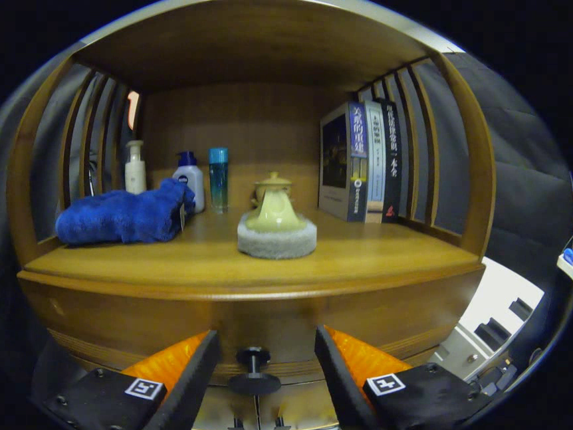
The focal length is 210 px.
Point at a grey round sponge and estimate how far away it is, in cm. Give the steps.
Location: (288, 244)
Edges: (237, 235), (316, 238)
Apparent size = √((316 - 237)² + (238 - 235)²) = 79 px
Actual size ≈ 6.8 cm
Distance from the camera = focal length × actual size / apparent size = 210 × 6.8 / 79 = 18.1 cm
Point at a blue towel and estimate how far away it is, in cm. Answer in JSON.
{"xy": [122, 216], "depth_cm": 20.6}
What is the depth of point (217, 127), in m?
0.44
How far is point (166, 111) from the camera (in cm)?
40.8
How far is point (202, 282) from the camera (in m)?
0.14
